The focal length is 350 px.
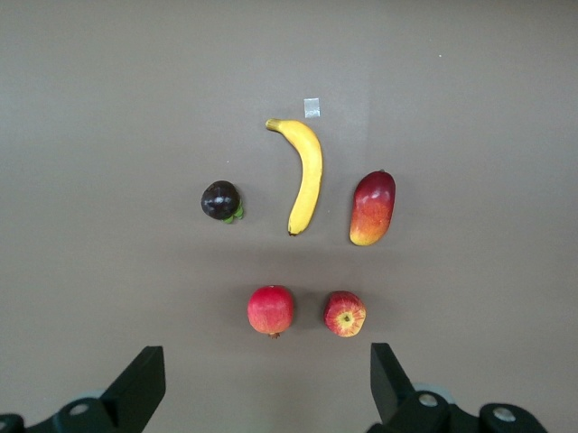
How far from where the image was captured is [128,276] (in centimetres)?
62.2

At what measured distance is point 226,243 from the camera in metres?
0.60

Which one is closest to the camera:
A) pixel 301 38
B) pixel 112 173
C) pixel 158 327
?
pixel 301 38

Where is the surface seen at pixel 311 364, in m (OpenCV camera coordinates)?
(0.035, 0.263, 0.634)

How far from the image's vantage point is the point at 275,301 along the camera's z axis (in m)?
0.56

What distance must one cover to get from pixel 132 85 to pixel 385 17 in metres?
0.42

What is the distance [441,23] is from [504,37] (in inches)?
3.93

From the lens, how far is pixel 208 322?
629 mm

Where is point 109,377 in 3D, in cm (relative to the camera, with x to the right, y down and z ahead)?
(-34.4, 29.7, 65.5)

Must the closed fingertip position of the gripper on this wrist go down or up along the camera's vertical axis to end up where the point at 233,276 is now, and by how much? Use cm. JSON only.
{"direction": "down", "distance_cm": 3.6}

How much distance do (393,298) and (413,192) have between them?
0.608 feet

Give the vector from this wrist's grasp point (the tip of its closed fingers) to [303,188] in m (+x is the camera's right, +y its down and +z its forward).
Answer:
(0.029, -0.113, 0.390)

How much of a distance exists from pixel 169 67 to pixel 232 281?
0.37 metres

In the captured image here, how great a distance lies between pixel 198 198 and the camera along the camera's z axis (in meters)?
0.59

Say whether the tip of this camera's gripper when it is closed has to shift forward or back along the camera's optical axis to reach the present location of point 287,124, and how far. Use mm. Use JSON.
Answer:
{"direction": "forward", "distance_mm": 382}

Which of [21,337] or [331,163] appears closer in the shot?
[331,163]

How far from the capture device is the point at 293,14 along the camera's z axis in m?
0.54

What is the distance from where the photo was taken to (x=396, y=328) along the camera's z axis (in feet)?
2.02

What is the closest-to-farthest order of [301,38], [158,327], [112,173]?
[301,38] < [112,173] < [158,327]

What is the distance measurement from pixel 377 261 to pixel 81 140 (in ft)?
1.78

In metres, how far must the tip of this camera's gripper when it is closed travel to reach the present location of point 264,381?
0.53

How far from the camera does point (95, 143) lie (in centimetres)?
58.7

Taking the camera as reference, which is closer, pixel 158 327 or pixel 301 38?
pixel 301 38

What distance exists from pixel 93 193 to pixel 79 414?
1.913 ft

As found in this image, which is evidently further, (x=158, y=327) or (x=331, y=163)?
(x=158, y=327)

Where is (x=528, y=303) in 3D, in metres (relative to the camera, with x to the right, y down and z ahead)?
(0.409, 0.144, 0.599)

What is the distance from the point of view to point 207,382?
648 mm
